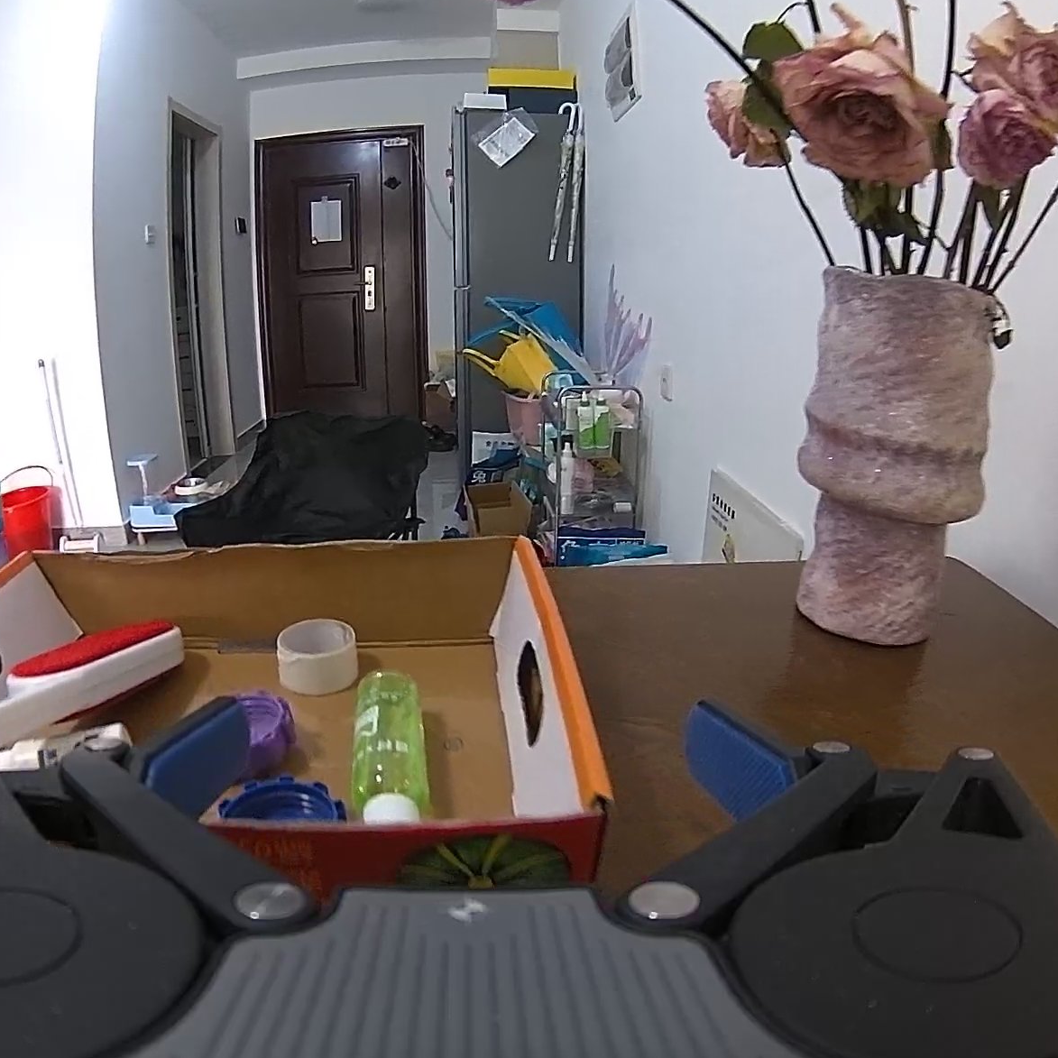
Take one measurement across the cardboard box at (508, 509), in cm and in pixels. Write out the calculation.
Physical size ≈ 20.5 cm
Edge pixels: (468, 509), (531, 509)
Apparent size = 531 - 468 = 63 px
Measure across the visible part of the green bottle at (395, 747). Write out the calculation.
Physical size ≈ 3.1 cm
Edge pixels: (354, 747), (425, 747)
Apparent size = 425 - 354 = 71 px
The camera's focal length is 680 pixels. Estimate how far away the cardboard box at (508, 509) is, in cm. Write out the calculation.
Depth = focal length × physical size / apparent size = 680 × 20.5 / 63 = 221.3 cm
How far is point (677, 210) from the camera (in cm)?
148.2
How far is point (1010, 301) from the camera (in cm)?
48.6
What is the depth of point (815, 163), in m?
0.24
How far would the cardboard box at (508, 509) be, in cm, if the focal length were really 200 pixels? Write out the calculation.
Depth = focal length × physical size / apparent size = 200 × 20.5 / 63 = 65.1 cm
